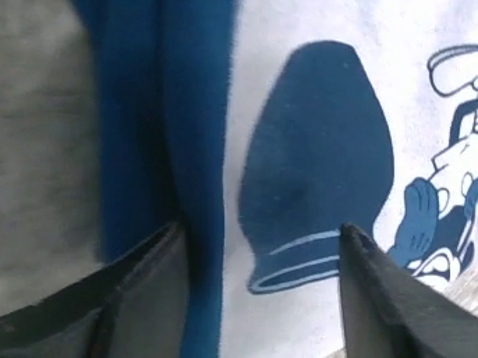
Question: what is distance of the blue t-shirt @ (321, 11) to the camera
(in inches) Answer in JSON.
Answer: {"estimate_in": 5.9}

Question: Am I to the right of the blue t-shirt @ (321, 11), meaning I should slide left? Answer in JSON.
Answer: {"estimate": false}

